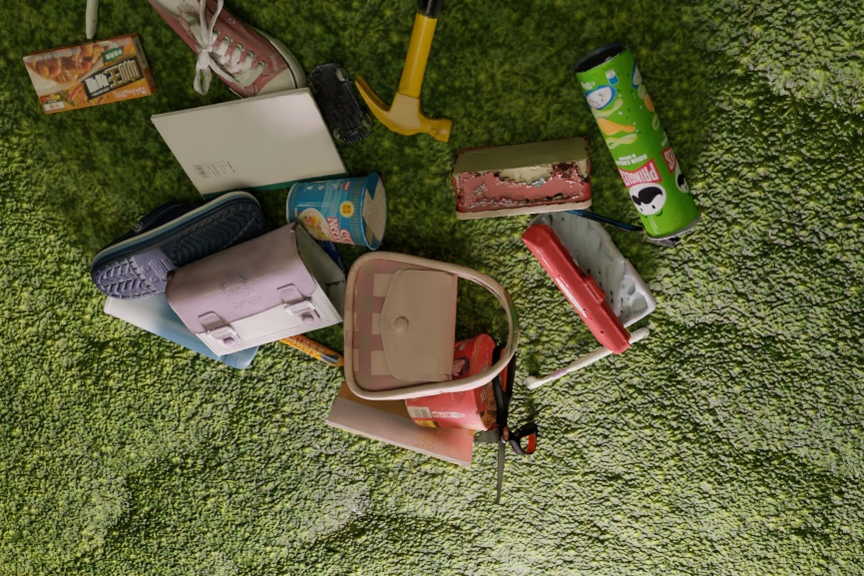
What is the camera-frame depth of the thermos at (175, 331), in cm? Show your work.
Edges: (106, 297), (252, 360)
Physical span across the view ≈ 22.7 cm
Span in pixels = √((252 - 106)² + (360 - 297)²) = 159 px
Focal length ≈ 920 px
Depth = focal length · physical span / span in pixels = 920 · 22.7 / 159 = 131.3 cm
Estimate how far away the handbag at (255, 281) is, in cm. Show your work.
Edges: (185, 325), (337, 264)
Physical span across the view ≈ 21.3 cm
Span in pixels = √((337 - 185)² + (325 - 264)²) = 164 px
Depth = focal length · physical span / span in pixels = 920 · 21.3 / 164 = 119.5 cm
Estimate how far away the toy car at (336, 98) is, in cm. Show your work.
Edges: (319, 64), (360, 141)
Physical span across the view ≈ 10.8 cm
Span in pixels = √((360 - 319)² + (141 - 64)²) = 87 px
Depth = focal length · physical span / span in pixels = 920 · 10.8 / 87 = 114.2 cm
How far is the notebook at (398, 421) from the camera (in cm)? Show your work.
Edges: (332, 403), (472, 447)
Physical span across the view ≈ 20.9 cm
Span in pixels = √((472 - 332)² + (447 - 403)²) = 147 px
Depth = focal length · physical span / span in pixels = 920 · 20.9 / 147 = 130.8 cm
